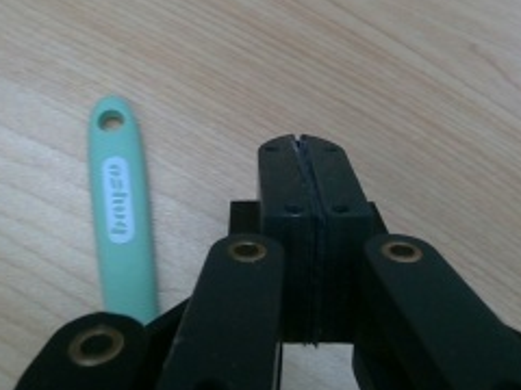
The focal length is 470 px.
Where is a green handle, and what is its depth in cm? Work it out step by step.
Location: (116, 148)
Edges: (93, 214), (149, 208)
Span in pixels = sqrt((149 - 93)^2 + (214 - 208)^2) = 56 px
Real span: about 1.5 cm
Depth = focal length * real span / span in pixels = 470 * 1.5 / 56 = 12.6 cm
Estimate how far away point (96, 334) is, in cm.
5.8
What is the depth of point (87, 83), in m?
0.150
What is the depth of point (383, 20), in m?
0.173
